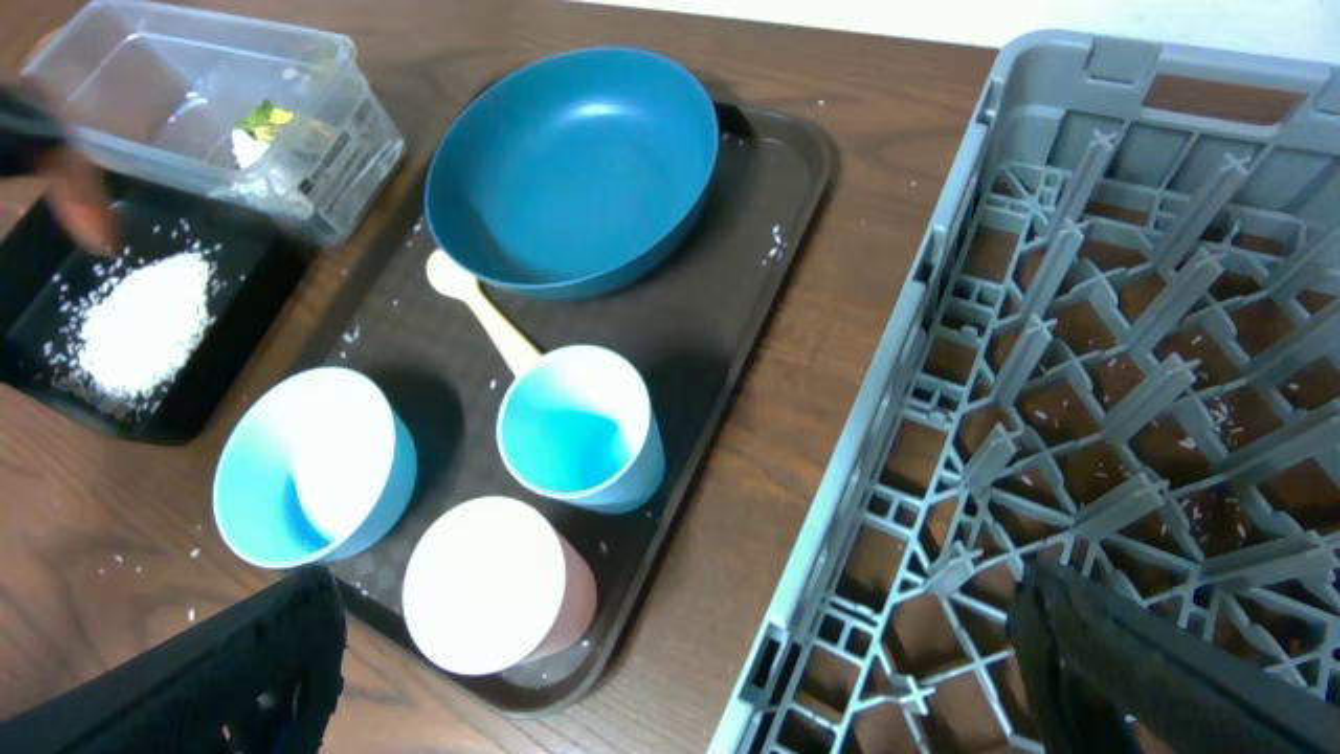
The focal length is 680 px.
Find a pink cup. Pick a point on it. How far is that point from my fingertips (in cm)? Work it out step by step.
Where the fingertips would meet: at (662, 623), depth ≈ 9.5 cm
Pink cup: at (499, 583), depth ≈ 30.3 cm
Ahead = object depth - fingertip depth = 30.3 - 9.5 = 20.8 cm
Right of the fingertips ≈ -7.3 cm
Down from the fingertips ≈ 5.9 cm
Distance = √(ahead² + right² + down²) = √(20.8² + (-7.3)² + 5.9²) = 22.8 cm
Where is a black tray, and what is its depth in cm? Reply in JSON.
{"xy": [681, 323], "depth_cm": 43.1}
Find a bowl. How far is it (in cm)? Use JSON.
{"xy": [319, 463], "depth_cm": 44.7}
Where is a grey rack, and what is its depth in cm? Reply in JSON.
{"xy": [1104, 363], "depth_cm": 35.4}
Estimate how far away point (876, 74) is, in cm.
48.2
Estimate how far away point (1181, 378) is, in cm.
29.0
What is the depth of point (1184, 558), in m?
0.309
